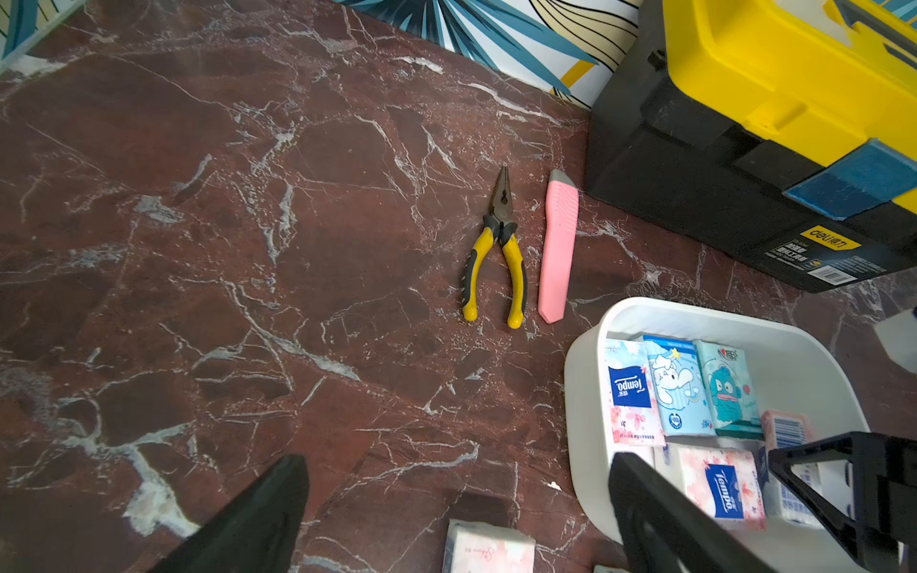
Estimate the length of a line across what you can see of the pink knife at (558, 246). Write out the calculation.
Real span ≈ 15.3 cm
Endpoints: (552, 322), (564, 173)
Apparent span = √((564 - 552)² + (322 - 173)²) = 149 px
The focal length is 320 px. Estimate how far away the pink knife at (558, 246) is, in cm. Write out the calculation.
Depth = focal length × real span / apparent span = 320 × 15.3 / 149 = 32.9 cm
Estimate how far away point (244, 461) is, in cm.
19.6
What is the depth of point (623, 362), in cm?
25.6
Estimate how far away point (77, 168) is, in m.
0.230
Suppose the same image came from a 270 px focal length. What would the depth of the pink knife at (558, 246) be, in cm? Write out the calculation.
Depth = focal length × real span / apparent span = 270 × 15.3 / 149 = 27.7 cm
